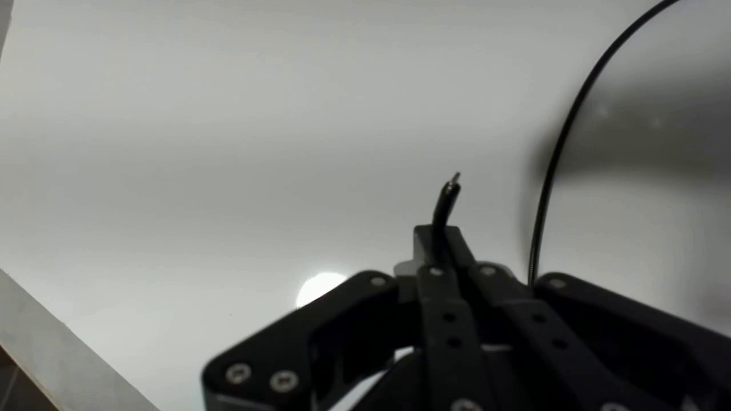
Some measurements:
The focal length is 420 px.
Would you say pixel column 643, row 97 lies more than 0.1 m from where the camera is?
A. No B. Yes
B.
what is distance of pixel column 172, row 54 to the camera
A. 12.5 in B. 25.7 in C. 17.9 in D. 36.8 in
A.
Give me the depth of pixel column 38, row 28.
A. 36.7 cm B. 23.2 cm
A.
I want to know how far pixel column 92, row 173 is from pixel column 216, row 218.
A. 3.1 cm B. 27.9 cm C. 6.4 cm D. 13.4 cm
D.
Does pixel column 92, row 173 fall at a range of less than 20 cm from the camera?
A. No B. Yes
A.
